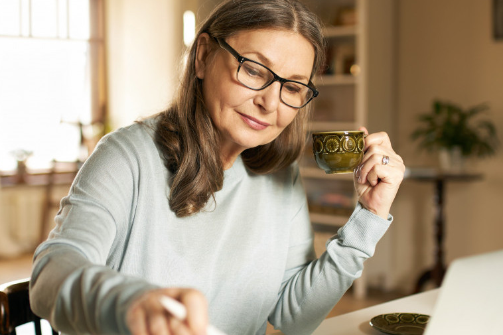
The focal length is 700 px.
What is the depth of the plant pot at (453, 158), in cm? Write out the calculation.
Edges: (455, 146), (455, 174)
Actual size ≈ 15.3 cm
Apparent size = 174 - 146 = 28 px
Distance = focal length * actual size / apparent size = 700 * 15.3 / 28 = 382.5 cm
